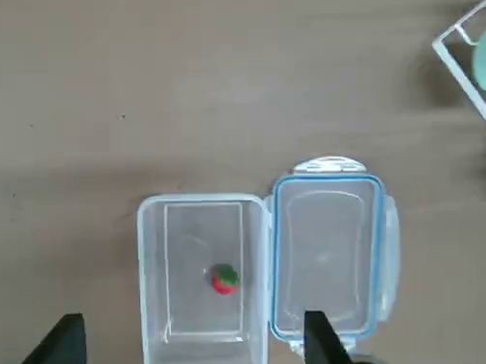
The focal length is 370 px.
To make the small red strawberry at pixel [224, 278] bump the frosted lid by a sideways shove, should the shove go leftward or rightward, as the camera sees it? rightward
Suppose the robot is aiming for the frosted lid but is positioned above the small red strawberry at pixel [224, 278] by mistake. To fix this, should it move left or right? right
